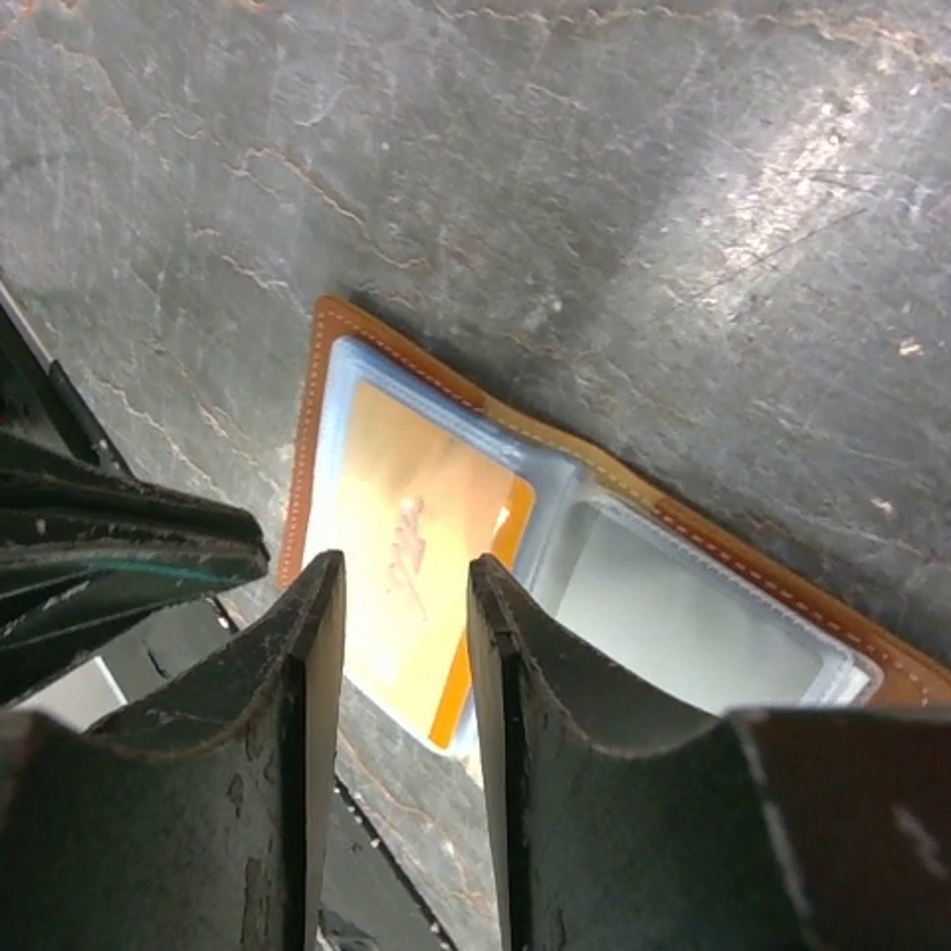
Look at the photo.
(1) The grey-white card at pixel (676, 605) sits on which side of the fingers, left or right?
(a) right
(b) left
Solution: a
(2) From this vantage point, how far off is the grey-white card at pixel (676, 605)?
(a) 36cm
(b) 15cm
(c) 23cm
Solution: b
